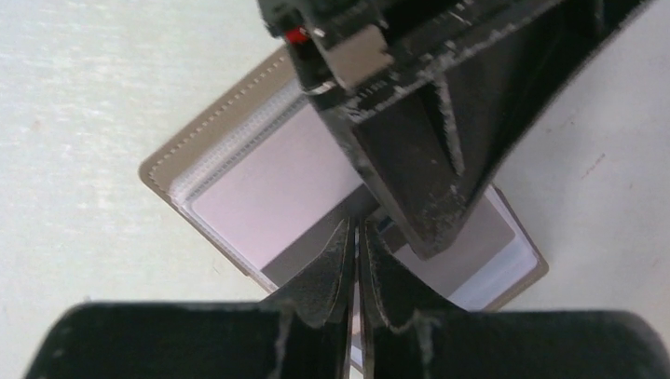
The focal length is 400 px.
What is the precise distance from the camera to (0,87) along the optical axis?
5.40 inches

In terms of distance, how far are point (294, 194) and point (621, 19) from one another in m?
0.111

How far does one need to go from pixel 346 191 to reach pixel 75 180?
9.8 centimetres

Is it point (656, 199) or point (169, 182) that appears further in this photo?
point (656, 199)

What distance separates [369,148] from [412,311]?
39 millimetres

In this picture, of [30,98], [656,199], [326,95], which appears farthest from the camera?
[656,199]

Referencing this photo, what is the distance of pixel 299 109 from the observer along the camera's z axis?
14.1 cm

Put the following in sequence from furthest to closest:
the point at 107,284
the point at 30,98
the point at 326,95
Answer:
the point at 107,284 → the point at 30,98 → the point at 326,95

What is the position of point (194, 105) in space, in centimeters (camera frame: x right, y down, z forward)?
(-5.0, -3.0, 14.7)

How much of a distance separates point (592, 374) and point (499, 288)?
0.182 metres

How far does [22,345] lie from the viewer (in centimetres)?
17.1

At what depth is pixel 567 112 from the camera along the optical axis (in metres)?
0.169

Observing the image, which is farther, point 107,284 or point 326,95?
point 107,284

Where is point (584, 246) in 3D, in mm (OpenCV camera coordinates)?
(127, 29, 197)

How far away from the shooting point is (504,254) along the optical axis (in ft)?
0.620

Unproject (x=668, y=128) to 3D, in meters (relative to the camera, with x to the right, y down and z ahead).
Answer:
(0.160, -0.029, 0.180)

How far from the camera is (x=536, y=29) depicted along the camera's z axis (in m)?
0.091

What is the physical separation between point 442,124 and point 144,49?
0.344 ft

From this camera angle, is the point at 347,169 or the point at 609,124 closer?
the point at 347,169

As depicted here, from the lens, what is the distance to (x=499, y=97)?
0.100m

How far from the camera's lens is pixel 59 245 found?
0.158 m

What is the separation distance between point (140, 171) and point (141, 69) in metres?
0.037

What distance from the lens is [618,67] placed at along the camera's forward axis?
0.165m
